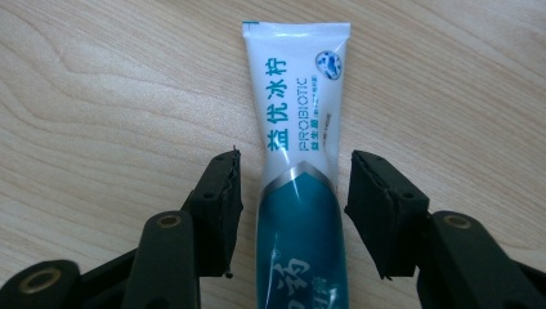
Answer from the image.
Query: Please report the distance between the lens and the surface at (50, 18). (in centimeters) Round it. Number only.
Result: 13
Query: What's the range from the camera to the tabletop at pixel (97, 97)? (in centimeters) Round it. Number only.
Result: 12
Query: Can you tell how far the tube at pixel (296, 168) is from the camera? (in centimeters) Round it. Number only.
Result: 9
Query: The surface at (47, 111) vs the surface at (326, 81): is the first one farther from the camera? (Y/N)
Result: Y.
